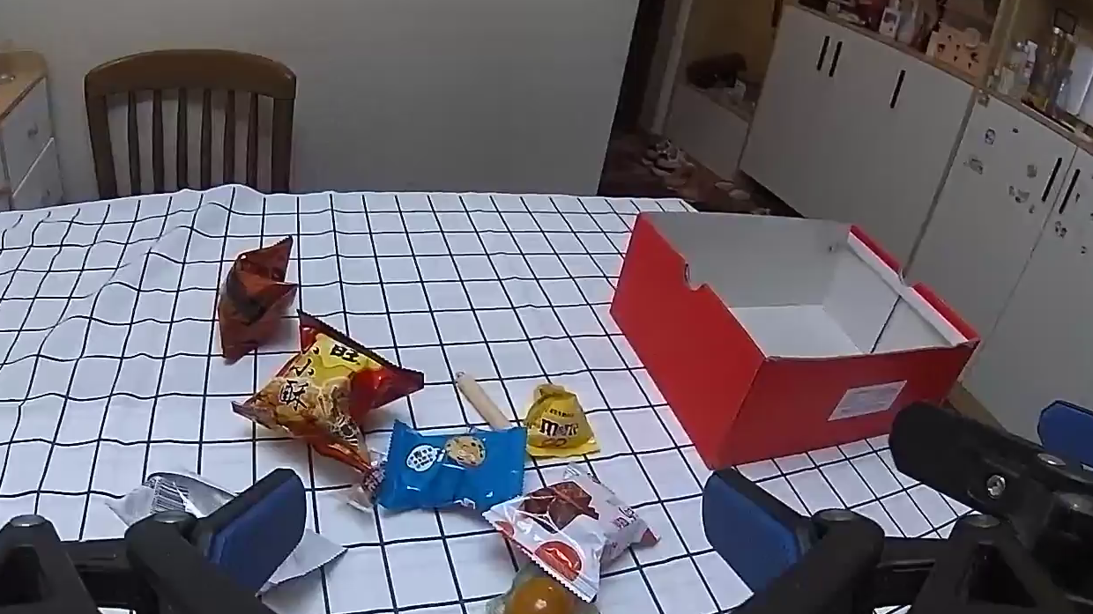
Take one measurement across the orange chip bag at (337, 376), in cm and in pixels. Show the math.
True size ≈ 7.1 cm
Edges: (305, 439), (355, 343)
Size in the image = √((355 - 305)² + (439 - 343)²) = 108 px
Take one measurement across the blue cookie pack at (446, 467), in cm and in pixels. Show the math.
True size ≈ 8.7 cm
Edges: (385, 466), (523, 470)
Size in the image = √((523 - 385)² + (470 - 466)²) = 138 px
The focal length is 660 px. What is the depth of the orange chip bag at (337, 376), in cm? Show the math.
Distance = focal length × true size / size in the image = 660 × 7.1 / 108 = 43.4 cm
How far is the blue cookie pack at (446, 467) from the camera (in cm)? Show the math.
Distance = focal length × true size / size in the image = 660 × 8.7 / 138 = 41.6 cm
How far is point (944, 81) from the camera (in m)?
1.726
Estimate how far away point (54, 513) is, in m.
0.335
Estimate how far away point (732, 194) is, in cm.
274.1
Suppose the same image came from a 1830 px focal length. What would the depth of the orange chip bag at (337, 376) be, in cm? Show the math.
Distance = focal length × true size / size in the image = 1830 × 7.1 / 108 = 120.3 cm
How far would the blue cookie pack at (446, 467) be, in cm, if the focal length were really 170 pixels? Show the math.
Distance = focal length × true size / size in the image = 170 × 8.7 / 138 = 10.7 cm
